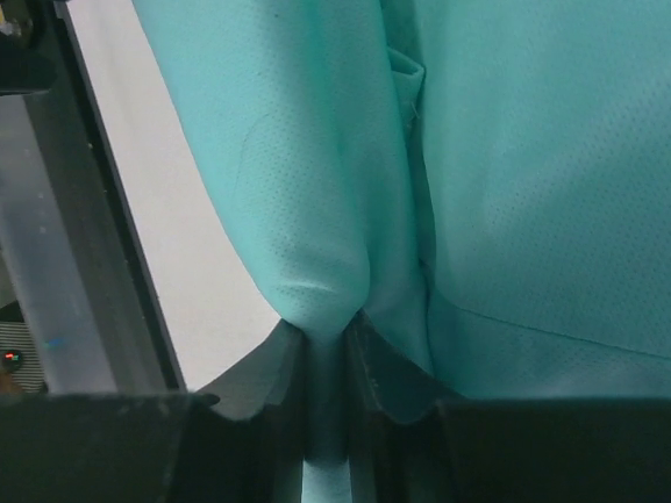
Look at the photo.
Compared with the t-shirt at (305, 184), is the spot at pixel (37, 307) farther from the camera? Answer yes or no.
Yes
What's the depth to the spot at pixel (466, 27)?
0.129m
Give an estimate of the distance between the t-shirt at (305, 184) and the spot at pixel (466, 27).
0.066m
Looking at this photo, what's the depth of the spot at pixel (155, 182)?
0.291m
How far is the spot at pixel (294, 62) to the spot at pixel (268, 94)?
0.011m
What's the camera's distance to the spot at pixel (332, 47)?
0.130m
